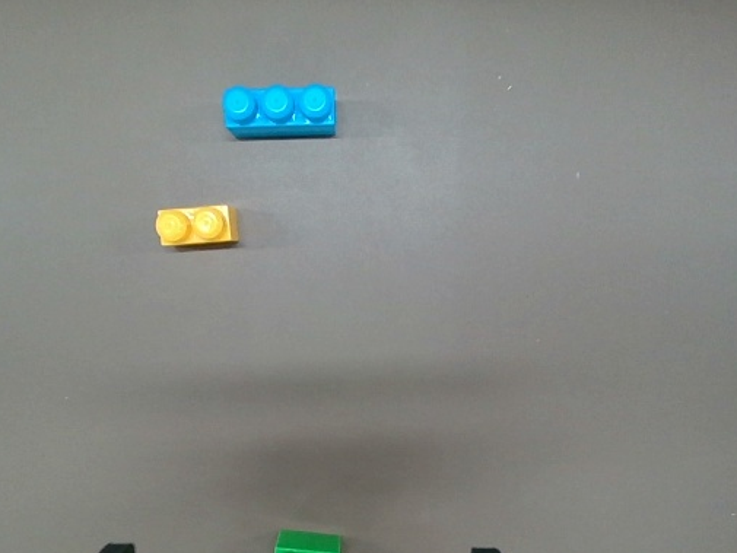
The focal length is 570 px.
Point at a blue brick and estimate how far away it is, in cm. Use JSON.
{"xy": [276, 111], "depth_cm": 47.2}
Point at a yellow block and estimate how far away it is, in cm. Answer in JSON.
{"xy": [186, 225], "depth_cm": 50.0}
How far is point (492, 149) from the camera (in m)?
0.522
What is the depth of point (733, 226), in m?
0.531
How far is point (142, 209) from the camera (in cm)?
53.1
